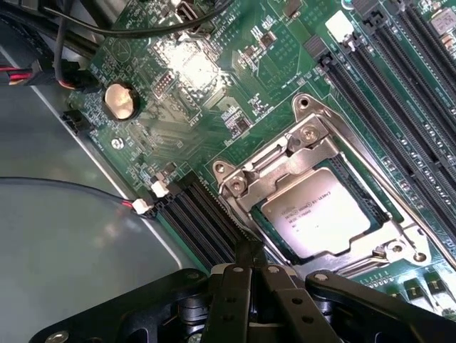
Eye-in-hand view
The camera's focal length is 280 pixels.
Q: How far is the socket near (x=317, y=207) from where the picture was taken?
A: Its depth is about 13.8cm.
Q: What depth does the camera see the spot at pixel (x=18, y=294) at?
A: 11.6cm from the camera.
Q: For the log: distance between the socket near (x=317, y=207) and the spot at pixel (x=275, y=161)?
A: Just about 3.1cm.
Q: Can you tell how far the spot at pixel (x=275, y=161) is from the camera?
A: Looks like 14.0cm.
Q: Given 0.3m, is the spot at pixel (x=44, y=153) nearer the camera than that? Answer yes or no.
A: Yes.
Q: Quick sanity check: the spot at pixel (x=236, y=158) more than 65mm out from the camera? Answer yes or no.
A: Yes.
